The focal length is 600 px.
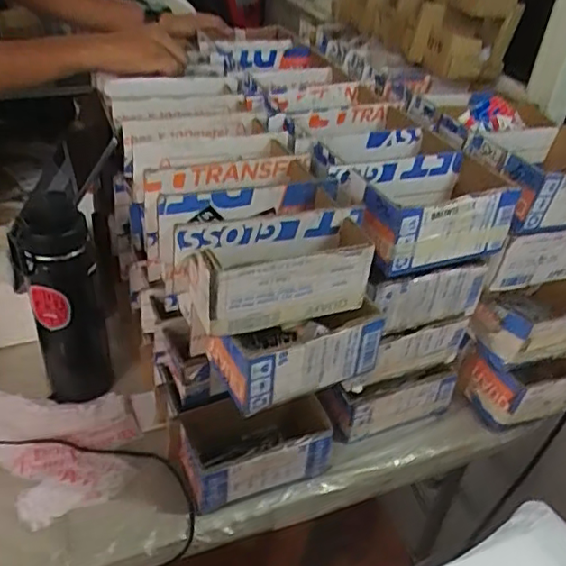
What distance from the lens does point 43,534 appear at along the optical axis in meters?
0.622

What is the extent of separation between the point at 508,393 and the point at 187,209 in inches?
19.06

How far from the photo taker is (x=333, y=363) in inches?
22.84

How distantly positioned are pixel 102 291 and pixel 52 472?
22.8cm

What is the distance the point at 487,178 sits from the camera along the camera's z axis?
2.270ft

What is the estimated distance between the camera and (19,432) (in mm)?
725

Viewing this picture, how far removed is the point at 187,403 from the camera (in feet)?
2.195

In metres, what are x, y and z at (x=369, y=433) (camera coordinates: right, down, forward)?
(0.109, 0.190, 0.753)

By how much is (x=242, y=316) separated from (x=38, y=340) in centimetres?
45.3

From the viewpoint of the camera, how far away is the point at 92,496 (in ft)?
2.168

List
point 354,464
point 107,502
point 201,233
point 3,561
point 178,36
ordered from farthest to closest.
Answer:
point 178,36 > point 354,464 > point 107,502 > point 3,561 > point 201,233

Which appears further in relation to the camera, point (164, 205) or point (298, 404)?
point (298, 404)

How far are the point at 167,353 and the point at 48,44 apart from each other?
0.372m

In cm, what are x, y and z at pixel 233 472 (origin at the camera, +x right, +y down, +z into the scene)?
(-5.1, 19.7, 62.3)

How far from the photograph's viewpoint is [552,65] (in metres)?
0.794

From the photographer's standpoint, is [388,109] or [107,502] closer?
[107,502]

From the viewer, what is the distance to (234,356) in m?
0.543

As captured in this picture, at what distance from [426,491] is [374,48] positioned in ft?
2.489

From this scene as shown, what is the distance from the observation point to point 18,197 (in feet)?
3.940

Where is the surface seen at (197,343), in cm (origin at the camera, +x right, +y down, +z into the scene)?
(-8.6, 6.2, 60.7)

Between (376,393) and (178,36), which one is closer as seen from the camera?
(376,393)

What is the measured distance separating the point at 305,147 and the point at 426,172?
5.52 inches

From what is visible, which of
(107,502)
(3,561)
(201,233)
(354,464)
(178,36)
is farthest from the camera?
(178,36)
